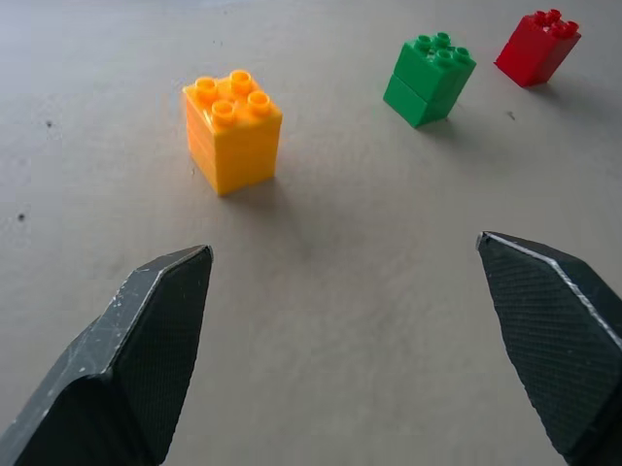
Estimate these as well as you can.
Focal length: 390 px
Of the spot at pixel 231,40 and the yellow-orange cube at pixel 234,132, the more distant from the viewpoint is the spot at pixel 231,40.
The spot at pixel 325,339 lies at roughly 13.4 cm from the camera.
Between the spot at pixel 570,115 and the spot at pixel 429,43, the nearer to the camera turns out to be the spot at pixel 429,43.
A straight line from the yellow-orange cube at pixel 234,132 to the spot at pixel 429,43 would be 13.0 cm long.
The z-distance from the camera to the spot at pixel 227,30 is 23.3 cm.
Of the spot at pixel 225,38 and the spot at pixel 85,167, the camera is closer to the spot at pixel 85,167.
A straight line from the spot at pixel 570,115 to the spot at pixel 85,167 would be 28.5 cm long.
